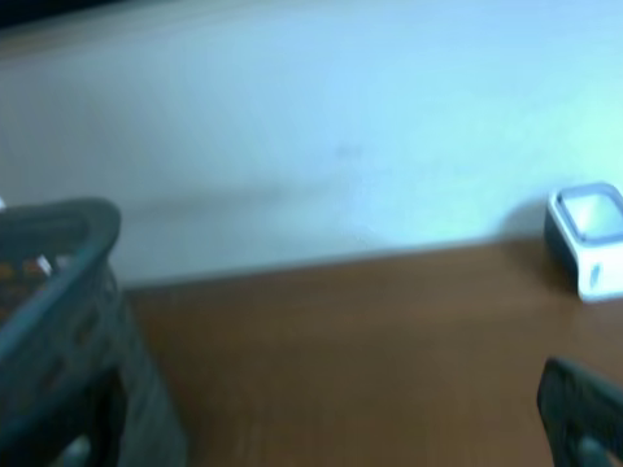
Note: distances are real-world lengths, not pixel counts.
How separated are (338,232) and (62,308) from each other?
452 millimetres

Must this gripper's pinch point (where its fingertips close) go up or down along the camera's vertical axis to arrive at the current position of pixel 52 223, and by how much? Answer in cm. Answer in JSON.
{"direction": "up", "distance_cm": 4.1}

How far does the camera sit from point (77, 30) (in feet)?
1.700

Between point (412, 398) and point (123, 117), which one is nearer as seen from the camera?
point (412, 398)

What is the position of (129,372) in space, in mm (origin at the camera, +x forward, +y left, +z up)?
(314, 133, -102)

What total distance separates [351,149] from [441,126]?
12.1 centimetres

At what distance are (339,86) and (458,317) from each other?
0.321 m

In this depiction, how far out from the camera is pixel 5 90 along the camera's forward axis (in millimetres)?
574

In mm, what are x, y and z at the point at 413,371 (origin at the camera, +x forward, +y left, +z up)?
(462, -114, -154)

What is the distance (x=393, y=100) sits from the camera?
52.0 cm

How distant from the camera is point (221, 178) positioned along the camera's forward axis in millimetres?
612

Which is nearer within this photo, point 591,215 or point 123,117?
point 591,215

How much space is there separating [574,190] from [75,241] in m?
0.545

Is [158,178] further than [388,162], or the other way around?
[158,178]

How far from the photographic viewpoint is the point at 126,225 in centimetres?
67.9

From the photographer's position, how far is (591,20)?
442 mm

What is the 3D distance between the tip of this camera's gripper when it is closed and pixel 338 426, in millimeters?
376

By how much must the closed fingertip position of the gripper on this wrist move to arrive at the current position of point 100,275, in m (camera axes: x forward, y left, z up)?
(0.182, 0.140, 0.007)

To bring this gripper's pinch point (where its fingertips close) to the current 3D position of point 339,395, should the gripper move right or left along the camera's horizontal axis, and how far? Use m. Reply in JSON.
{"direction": "right", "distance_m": 0.026}

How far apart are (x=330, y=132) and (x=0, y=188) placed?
51.7 centimetres

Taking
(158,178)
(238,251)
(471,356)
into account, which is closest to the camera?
(471,356)

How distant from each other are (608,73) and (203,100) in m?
0.494

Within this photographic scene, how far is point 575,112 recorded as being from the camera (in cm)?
50.2

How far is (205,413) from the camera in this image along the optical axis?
0.484m

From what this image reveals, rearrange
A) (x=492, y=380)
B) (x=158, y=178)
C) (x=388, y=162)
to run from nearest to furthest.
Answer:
(x=492, y=380)
(x=388, y=162)
(x=158, y=178)

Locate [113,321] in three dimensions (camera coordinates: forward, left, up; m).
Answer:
(0.297, 0.136, -0.060)

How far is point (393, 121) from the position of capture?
536mm
